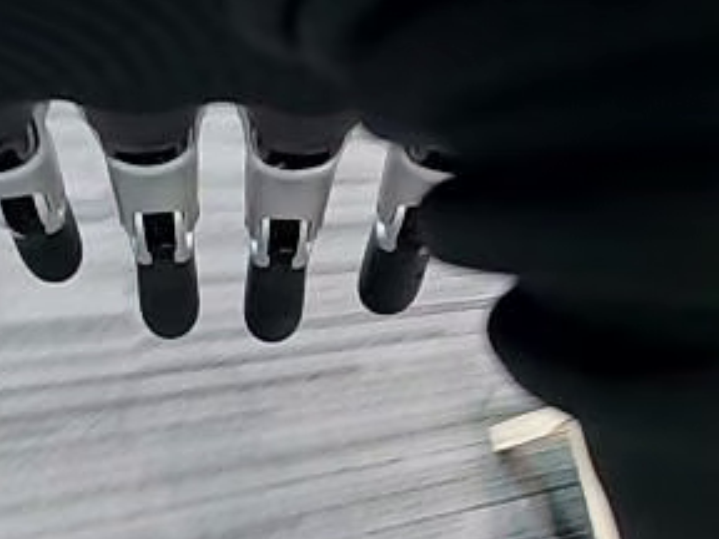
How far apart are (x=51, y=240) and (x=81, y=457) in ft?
1.277

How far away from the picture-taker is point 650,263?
5.4 centimetres

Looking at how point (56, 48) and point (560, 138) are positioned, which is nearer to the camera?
point (560, 138)

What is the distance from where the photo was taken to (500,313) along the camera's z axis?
2.80 inches

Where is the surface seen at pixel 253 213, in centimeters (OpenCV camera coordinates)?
(-2.3, -1.2, 17.2)

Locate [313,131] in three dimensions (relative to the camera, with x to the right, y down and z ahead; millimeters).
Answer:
(-8, -21, 129)

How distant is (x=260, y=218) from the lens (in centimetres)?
17.2

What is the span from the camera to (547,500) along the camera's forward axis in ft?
2.292

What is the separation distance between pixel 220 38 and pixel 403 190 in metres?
0.082

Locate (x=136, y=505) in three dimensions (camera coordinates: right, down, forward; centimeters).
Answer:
(-15.6, 16.5, 51.9)

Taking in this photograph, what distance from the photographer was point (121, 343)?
0.553m

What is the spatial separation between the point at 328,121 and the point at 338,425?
52.1 cm

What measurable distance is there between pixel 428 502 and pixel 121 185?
53.6cm

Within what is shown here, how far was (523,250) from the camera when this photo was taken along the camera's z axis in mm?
61

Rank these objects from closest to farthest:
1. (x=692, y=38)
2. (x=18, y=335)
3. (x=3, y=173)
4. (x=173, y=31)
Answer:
(x=692, y=38), (x=173, y=31), (x=3, y=173), (x=18, y=335)

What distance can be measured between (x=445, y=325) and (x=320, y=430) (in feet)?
0.515

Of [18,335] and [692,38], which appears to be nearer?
[692,38]

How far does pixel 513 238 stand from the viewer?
0.200 feet

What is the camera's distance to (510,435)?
0.696m

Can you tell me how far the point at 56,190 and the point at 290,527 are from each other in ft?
1.537

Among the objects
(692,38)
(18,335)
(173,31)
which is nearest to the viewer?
(692,38)

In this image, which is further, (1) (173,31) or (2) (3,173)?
(2) (3,173)

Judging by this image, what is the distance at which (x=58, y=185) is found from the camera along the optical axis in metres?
0.152
